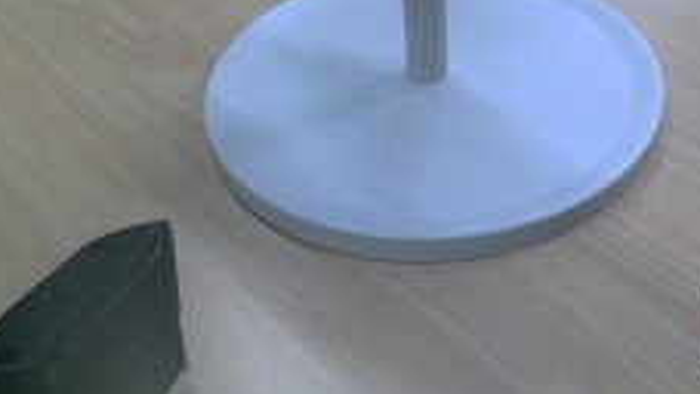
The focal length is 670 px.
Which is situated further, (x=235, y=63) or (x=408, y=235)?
(x=235, y=63)

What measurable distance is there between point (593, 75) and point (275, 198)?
0.15m

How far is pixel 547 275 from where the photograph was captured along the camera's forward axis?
235 millimetres

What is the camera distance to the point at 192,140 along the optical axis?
31.5cm

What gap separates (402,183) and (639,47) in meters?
0.14

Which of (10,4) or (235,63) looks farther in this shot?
(10,4)

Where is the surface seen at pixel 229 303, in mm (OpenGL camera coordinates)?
(-43, -39, -244)

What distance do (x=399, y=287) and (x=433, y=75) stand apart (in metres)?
0.11

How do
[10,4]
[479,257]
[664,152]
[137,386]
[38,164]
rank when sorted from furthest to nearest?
[10,4], [38,164], [664,152], [479,257], [137,386]

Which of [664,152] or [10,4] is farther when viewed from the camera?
[10,4]

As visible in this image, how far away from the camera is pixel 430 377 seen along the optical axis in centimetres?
21.3

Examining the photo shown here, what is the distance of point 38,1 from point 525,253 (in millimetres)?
354

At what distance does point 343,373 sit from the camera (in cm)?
21.8

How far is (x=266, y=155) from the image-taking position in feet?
0.93

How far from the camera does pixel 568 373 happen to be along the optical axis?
20.8 cm

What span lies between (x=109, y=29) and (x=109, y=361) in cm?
35.8

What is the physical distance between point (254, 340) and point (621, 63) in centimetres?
20.4

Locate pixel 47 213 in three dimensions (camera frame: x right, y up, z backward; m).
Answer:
(-0.128, -0.007, -0.291)

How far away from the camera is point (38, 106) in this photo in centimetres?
35.0

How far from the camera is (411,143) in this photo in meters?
0.28

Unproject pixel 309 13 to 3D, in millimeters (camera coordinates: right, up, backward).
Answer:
(-21, 98, -361)

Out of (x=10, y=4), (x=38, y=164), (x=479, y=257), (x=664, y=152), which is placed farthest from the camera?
(x=10, y=4)

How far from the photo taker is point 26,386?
0.210 feet
